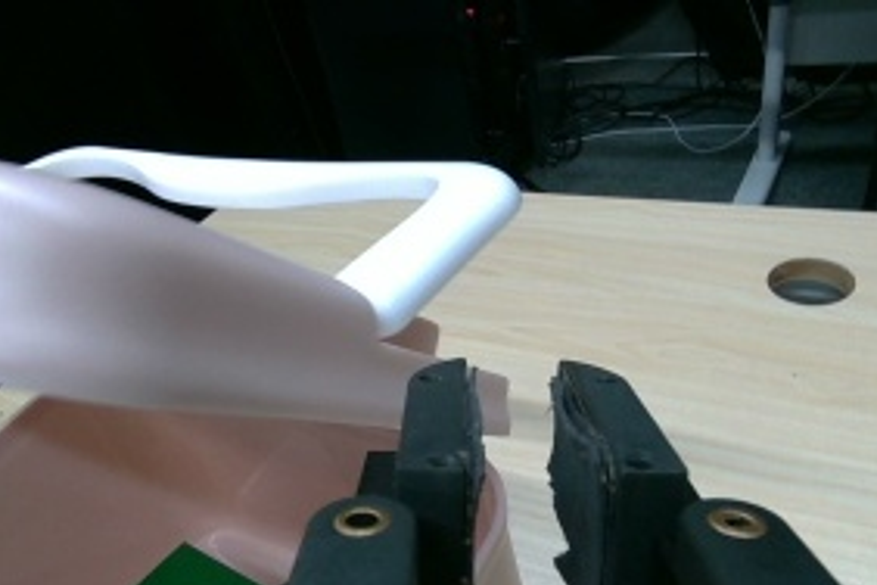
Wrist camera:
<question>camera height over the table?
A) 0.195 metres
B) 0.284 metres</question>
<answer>B)</answer>
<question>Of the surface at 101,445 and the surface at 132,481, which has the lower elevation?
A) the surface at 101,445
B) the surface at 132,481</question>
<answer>B)</answer>
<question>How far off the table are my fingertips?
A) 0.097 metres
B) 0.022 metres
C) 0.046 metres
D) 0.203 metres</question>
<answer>D)</answer>
